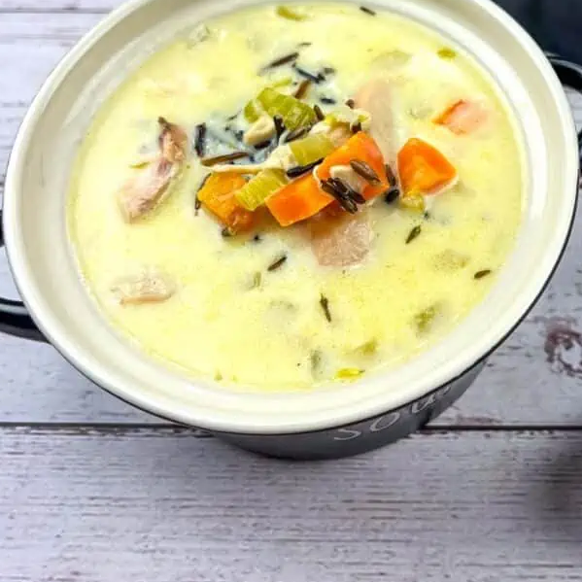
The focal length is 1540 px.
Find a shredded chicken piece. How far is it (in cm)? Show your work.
Location: (154, 173)
Edge pixels: (127, 219), (183, 129)
Size in pixels = √((183 - 127)² + (219 - 129)²) = 106 px
Real size ≈ 2.4 cm
Depth = focal length × real size / size in pixels = 1540 × 2.4 / 106 = 34.9 cm
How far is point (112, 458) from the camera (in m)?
0.375
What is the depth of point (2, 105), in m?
0.446
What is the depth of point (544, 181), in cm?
35.2
